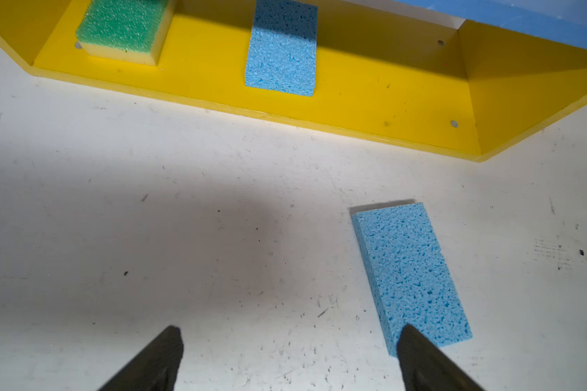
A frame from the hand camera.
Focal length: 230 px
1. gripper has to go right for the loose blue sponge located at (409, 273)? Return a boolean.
True
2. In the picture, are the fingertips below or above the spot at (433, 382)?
Above
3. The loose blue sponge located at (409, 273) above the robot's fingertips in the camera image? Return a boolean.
True
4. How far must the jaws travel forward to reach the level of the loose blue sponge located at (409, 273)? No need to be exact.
4 inches
